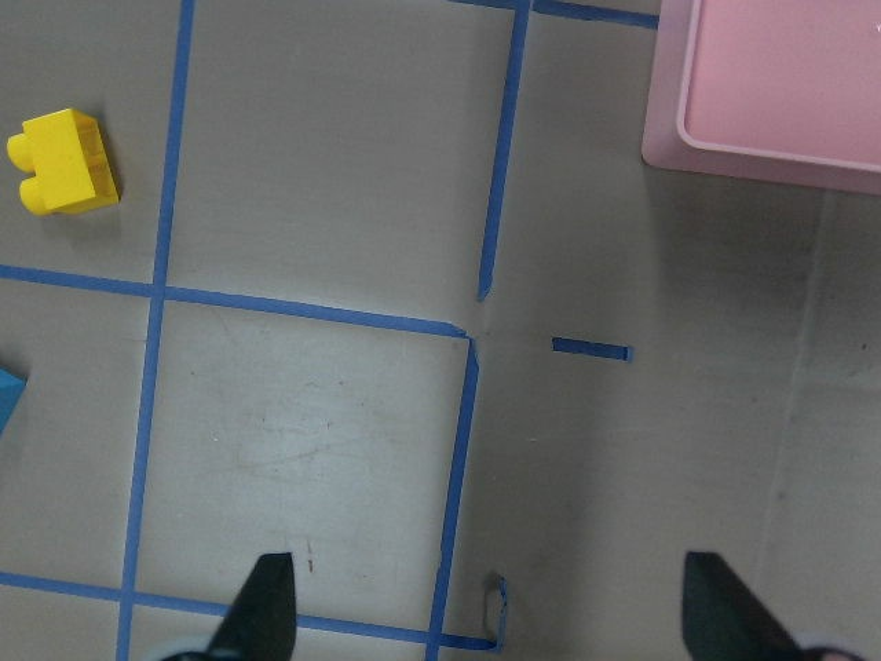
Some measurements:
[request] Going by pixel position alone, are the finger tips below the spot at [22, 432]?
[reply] Yes.
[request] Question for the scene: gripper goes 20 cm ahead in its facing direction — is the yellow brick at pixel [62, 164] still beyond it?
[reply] Yes.
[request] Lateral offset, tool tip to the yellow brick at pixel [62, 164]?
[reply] 27.9 cm left.
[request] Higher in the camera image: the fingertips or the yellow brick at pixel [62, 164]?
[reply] The yellow brick at pixel [62, 164].
